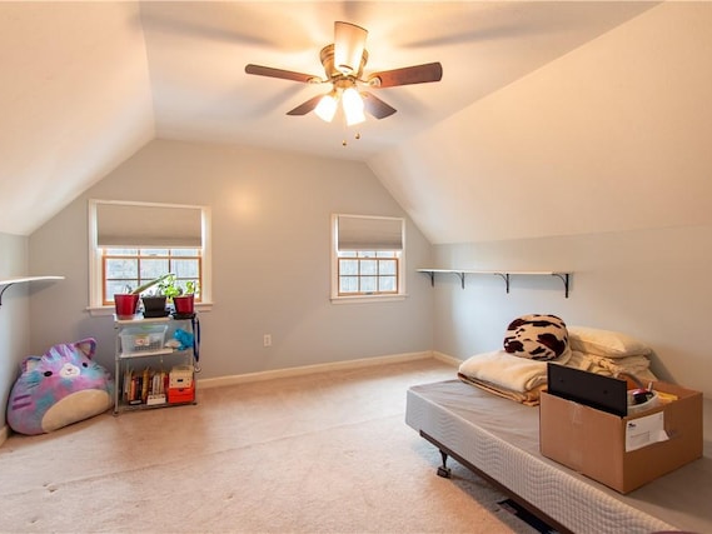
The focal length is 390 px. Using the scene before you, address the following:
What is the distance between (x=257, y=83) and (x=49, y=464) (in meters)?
2.76

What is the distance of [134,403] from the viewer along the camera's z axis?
3384 millimetres

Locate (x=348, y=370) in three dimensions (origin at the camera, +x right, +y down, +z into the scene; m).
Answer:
(-0.08, 1.19, 4.50)

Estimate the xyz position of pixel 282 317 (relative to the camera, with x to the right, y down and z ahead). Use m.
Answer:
(-0.80, 0.54, 4.29)

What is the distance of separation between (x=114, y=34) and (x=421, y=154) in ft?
8.75

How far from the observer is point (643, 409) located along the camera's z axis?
154 centimetres

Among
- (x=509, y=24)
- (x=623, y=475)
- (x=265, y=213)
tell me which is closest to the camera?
(x=623, y=475)

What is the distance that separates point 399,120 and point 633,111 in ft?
5.53

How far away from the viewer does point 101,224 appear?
3.66m

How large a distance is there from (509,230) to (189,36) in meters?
3.15

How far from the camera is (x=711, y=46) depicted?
182 cm

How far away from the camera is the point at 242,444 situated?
274cm

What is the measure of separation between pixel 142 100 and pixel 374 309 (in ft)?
10.3

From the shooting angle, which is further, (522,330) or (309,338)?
(309,338)

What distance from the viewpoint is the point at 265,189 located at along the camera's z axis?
13.8ft

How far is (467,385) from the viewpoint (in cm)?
264

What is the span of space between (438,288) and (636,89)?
10.5 feet

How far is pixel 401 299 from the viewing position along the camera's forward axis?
4.94 m

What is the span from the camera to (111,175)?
3.66 m

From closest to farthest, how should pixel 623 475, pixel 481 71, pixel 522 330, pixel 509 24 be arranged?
pixel 623 475
pixel 509 24
pixel 481 71
pixel 522 330

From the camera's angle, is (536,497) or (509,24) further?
(509,24)

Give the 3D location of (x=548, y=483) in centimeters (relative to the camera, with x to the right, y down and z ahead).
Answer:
(79, 89, 160)
